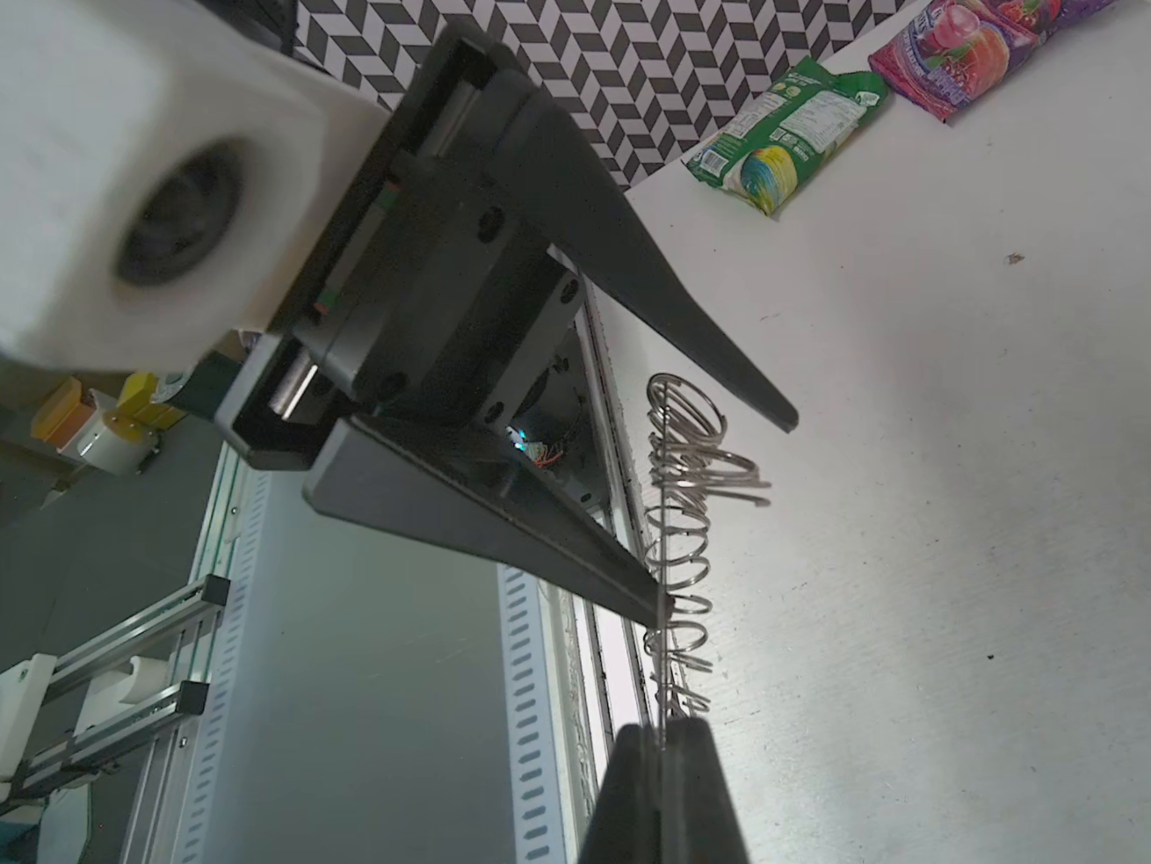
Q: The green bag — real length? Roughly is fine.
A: about 16 centimetres
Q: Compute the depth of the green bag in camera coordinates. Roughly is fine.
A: about 54 centimetres
